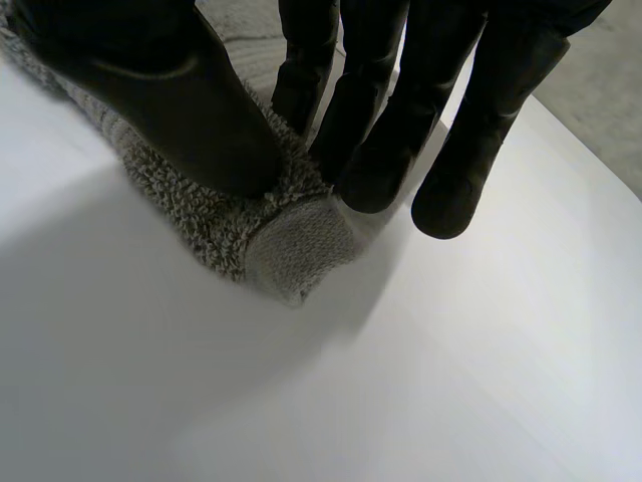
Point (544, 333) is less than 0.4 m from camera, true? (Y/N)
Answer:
Y
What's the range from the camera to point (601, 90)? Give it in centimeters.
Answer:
Approximately 52.7 cm.
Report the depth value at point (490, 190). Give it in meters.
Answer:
I'd estimate 0.271 m.
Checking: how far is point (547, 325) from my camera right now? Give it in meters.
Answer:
Approximately 0.214 m.
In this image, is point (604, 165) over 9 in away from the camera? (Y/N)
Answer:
Y
